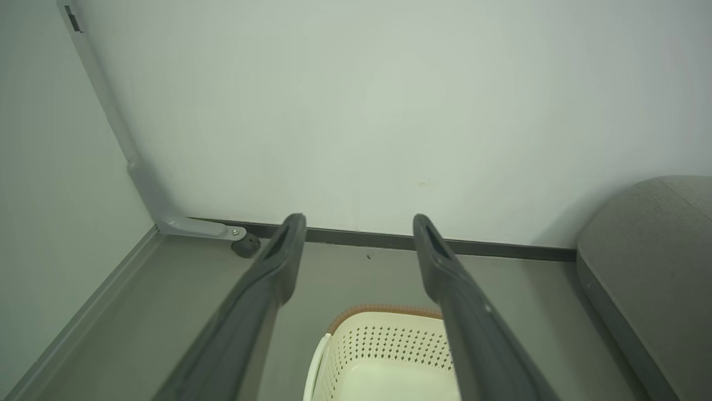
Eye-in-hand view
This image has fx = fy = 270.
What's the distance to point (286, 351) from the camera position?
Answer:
50.4 centimetres.
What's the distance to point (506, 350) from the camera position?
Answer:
6.2 centimetres.
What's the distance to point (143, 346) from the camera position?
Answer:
48.2 centimetres.
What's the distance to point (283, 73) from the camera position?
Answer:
46.3 centimetres.
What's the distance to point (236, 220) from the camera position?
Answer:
68.5 centimetres.
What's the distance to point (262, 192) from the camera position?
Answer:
62.6 centimetres.
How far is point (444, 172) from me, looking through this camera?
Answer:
57.5 centimetres.
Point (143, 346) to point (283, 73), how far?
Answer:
56.1 centimetres.
